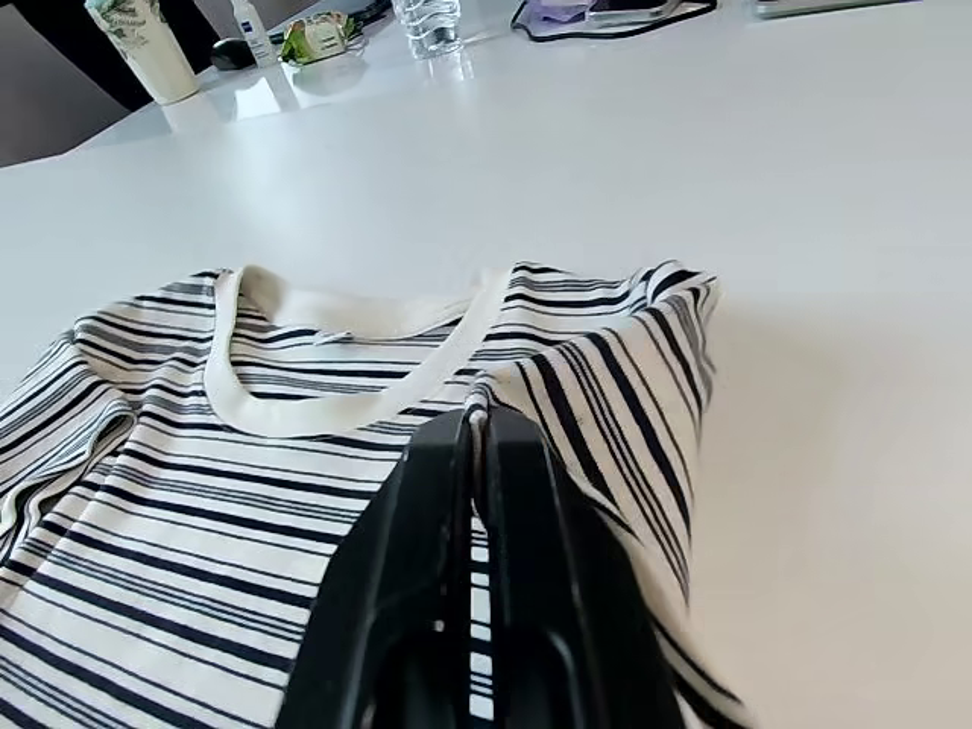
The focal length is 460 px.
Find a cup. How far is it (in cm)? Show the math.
Position in the image: (126, 44)
Endpoints: (123, 59), (169, 26)
Size in pixels = sqrt((169 - 123)**2 + (59 - 26)**2) = 57 px
True size ~ 8.2 cm
Depth = focal length * true size / size in pixels = 460 * 8.2 / 57 = 66.2 cm
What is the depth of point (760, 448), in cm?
16.1
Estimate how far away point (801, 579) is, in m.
0.13
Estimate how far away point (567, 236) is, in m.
0.26
